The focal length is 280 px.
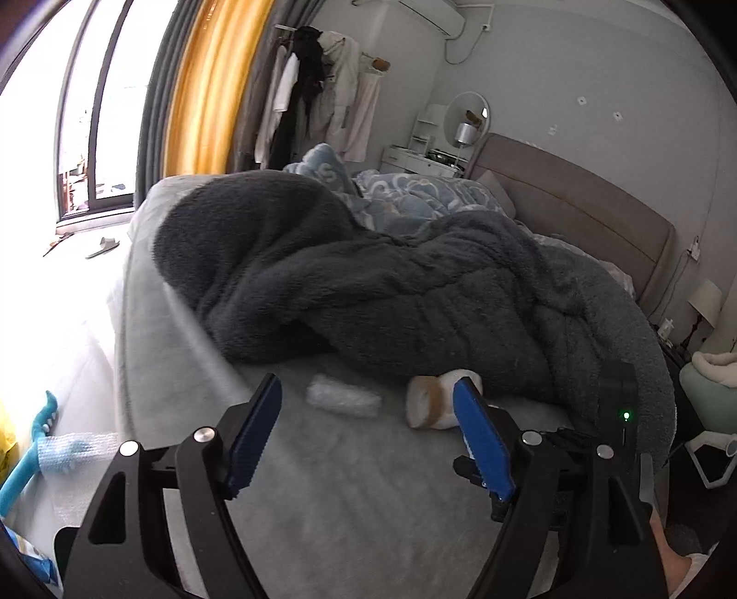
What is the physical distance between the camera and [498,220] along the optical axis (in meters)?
0.460

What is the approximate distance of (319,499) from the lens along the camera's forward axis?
172 millimetres

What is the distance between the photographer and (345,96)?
1477 mm

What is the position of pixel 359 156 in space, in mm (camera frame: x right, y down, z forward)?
(-46, -1066, 1842)

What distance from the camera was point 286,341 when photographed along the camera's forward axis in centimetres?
26.1

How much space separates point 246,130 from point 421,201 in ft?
4.359

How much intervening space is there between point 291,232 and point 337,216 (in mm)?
79

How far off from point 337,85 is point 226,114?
715 mm

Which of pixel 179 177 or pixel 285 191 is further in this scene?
pixel 179 177

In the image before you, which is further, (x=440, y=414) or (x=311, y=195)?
(x=311, y=195)

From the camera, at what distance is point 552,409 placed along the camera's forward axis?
33.0cm

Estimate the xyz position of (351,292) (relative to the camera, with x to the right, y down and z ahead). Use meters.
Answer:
(-0.013, -0.011, 0.249)

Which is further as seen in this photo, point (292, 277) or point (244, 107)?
point (244, 107)

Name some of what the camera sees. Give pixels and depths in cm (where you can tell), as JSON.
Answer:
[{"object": "tan cuff", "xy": [426, 401], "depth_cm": 25.4}, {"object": "dark grey fleece blanket", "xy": [369, 286], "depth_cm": 26.3}, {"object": "crumpled clear plastic wrapper", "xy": [343, 396]}, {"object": "blue patterned quilt", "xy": [415, 194]}, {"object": "blue brush", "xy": [27, 467]}, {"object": "pale grey bed sheet", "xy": [323, 498], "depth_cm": 17.4}]

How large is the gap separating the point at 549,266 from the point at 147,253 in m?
0.672

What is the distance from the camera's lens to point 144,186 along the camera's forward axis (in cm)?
117.9

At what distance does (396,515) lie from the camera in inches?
6.86

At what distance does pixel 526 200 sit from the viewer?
1.530 meters
